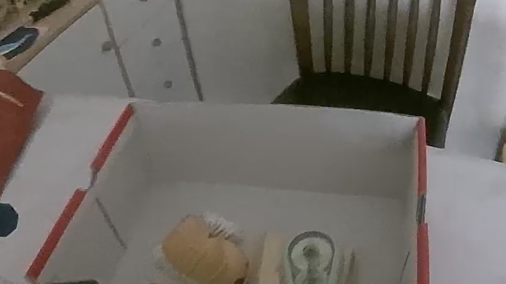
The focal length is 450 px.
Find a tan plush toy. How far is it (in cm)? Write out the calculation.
Pixel: (204, 257)
Edge pixels: (170, 231), (247, 274)
Span in pixels = √((247 - 170)² + (274 - 231)²) = 88 px
Actual span ≈ 7.5 cm
Depth = focal length · actual span / span in pixels = 450 · 7.5 / 88 = 38.4 cm
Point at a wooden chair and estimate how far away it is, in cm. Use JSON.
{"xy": [379, 30], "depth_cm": 106.1}
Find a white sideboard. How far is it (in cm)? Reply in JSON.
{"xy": [128, 30], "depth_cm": 101.7}
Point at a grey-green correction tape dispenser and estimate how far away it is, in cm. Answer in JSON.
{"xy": [310, 272], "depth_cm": 35.5}
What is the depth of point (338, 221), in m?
0.44
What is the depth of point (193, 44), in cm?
131.6
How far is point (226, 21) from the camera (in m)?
1.22
